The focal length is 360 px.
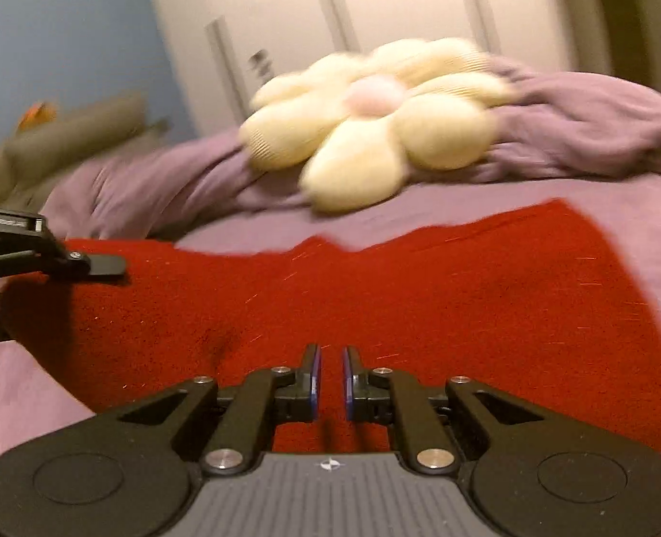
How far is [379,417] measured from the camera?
0.306 ft

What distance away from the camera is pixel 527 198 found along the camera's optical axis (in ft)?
1.32

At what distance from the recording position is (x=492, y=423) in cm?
6.5

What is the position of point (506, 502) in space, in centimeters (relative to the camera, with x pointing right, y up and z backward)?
(2.7, -3.6, -4.2)

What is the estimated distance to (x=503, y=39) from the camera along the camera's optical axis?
1.46m

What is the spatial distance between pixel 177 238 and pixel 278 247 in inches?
12.96

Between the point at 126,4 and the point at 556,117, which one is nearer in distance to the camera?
the point at 556,117

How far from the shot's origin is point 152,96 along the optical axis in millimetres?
1918

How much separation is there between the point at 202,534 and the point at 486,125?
56.4cm

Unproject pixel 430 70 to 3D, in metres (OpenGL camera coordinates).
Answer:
(0.202, 0.400, -0.625)

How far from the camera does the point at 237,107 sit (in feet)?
7.03

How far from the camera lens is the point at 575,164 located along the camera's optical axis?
0.40 meters

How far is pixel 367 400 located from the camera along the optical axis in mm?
93

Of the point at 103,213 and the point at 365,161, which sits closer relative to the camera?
the point at 365,161

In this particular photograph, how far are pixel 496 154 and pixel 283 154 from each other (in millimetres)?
352

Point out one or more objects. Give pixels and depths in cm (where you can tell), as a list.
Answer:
- purple bed cover [660, 213]
- bunched-up purple blanket [612, 132]: 34.6 cm
- puffy flower pillow [372, 126]: 57.4 cm
- red cloth [421, 299]

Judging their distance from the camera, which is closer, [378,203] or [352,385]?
[352,385]
